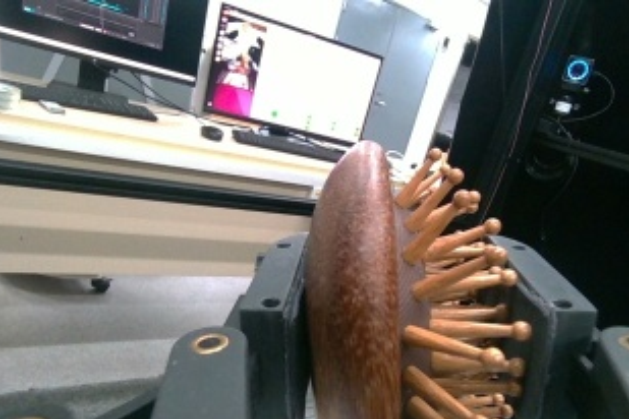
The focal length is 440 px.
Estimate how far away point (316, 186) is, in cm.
140.8
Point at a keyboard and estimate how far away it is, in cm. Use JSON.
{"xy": [72, 96], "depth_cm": 130.4}
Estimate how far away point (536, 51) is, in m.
1.20
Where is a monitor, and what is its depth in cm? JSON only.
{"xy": [290, 84], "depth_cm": 161.3}
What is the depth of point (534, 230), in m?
1.44
